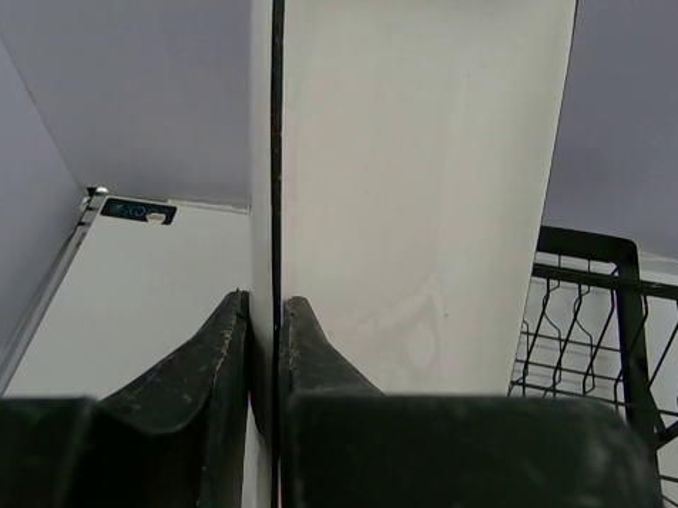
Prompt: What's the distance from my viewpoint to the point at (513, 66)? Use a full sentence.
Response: The point at (513, 66) lies at roughly 8.8 in from the camera.

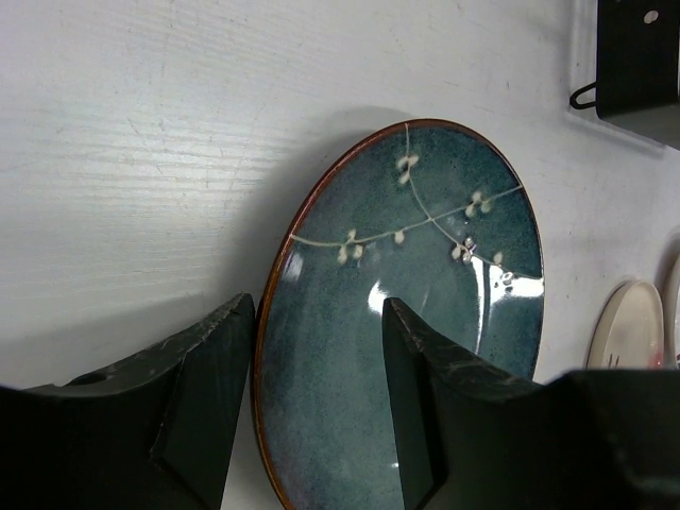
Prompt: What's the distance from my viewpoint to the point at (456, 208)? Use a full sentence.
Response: The point at (456, 208) lies at roughly 9.0 in from the camera.

